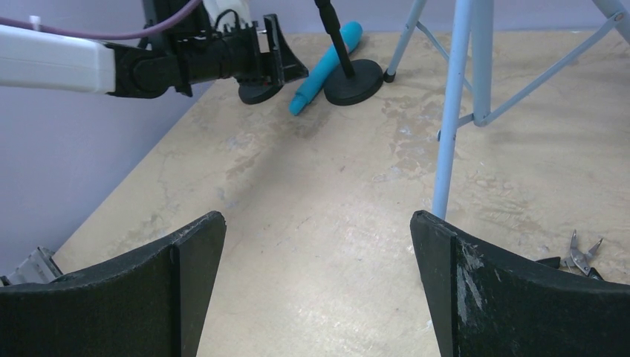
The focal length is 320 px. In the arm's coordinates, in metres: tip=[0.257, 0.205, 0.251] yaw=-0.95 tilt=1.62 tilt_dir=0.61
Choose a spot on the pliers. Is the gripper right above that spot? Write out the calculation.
Pliers: at (578, 259)
Where the gripper would land: (408, 348)
Offset right in the picture: about 0.169 m
Offset up in the picture: about 0.056 m
Picture right, in the arm's axes = (cos(yaw), sin(yaw)) = (cos(-0.95), sin(-0.95)) = (0.582, -0.813)
Picture up, in the arm's axes = (-sin(yaw), cos(yaw)) = (0.813, 0.582)
Move = offset right * picture right + offset up * picture up = 0.169 * (0.582, -0.813) + 0.056 * (0.813, 0.582) = (0.144, -0.105) m
New position = tip + move = (0.257, 0.205) + (0.144, -0.105) = (0.401, 0.100) m
Distance to move = sqrt(0.144^2 + (-0.105)^2) = 0.178 m
Lined up (within 0.02 m)? 0.178 >= 0.02, so no
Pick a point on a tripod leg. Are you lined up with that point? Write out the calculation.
Tripod leg: at (412, 18)
Where the gripper would land: (408, 348)
Offset right in the picture: about 0.090 m
Offset up in the picture: about 0.315 m
Picture right, in the arm's axes = (cos(yaw), sin(yaw)) = (cos(-0.95), sin(-0.95)) = (0.582, -0.813)
Picture up, in the arm's axes = (-sin(yaw), cos(yaw)) = (0.813, 0.582)
Move = offset right * picture right + offset up * picture up = 0.090 * (0.582, -0.813) + 0.315 * (0.813, 0.582) = (0.308, 0.110) m
New position = tip + move = (0.257, 0.205) + (0.308, 0.110) = (0.565, 0.315) m
Distance to move = sqrt(0.308^2 + 0.110^2) = 0.327 m
Lined up (within 0.02 m)? 0.327 >= 0.02, so no
